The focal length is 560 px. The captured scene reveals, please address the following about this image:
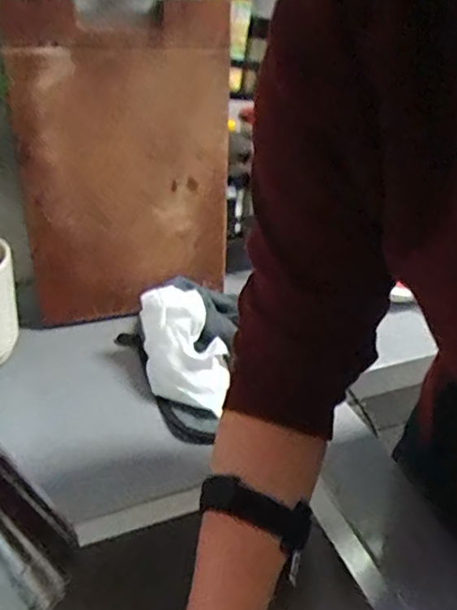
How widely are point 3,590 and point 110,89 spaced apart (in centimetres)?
54.2

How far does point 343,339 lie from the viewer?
0.378 metres

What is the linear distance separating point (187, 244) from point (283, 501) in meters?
0.395

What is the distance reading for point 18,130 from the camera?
1.904 feet

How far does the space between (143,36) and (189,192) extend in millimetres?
173

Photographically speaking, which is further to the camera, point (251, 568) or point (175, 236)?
point (175, 236)

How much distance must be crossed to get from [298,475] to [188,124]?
41.7cm

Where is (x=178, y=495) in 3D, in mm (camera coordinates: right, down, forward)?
(-43, 166, 483)

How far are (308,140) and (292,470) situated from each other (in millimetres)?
221

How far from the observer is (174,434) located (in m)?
0.543

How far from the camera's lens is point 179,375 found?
0.552 m

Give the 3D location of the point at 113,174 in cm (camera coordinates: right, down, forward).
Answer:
(-13.0, -14.8, 63.1)

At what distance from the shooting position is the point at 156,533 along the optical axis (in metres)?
0.470

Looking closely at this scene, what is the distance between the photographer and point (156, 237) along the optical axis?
67.8 centimetres

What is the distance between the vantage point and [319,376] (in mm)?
386

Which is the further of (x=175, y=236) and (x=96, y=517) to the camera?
(x=175, y=236)

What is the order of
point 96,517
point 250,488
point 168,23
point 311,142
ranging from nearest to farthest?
1. point 311,142
2. point 250,488
3. point 96,517
4. point 168,23

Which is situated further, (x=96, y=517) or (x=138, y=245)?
(x=138, y=245)

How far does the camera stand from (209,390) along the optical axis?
557 millimetres

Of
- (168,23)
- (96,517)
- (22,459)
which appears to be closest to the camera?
(96,517)

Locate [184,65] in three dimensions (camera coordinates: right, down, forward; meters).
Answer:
(-0.048, -0.263, 0.610)

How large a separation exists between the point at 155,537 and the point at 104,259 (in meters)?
0.332

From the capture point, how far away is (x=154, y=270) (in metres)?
0.695
